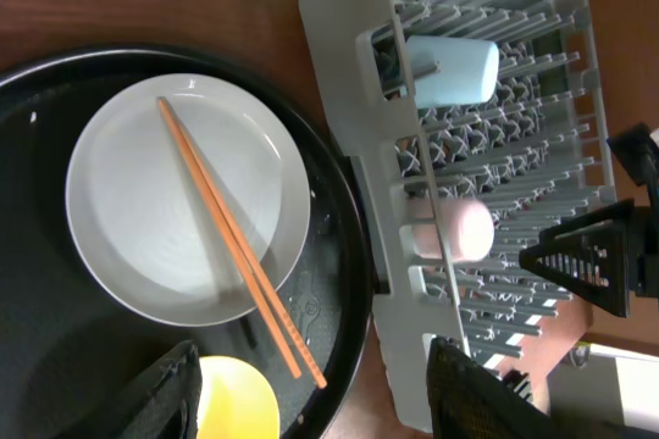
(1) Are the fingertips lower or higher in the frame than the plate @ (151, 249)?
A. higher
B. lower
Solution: B
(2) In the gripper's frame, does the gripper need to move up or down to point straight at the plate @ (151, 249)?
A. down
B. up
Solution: A
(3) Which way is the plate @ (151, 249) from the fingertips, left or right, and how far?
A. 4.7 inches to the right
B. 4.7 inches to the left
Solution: B
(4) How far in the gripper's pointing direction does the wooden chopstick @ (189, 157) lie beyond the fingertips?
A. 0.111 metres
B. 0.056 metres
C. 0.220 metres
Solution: C
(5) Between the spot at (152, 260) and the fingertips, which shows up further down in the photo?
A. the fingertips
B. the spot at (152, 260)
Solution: A
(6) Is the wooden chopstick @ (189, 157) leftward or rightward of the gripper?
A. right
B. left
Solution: B
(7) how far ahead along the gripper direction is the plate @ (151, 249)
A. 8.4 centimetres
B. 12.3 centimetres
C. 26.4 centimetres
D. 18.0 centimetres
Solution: D
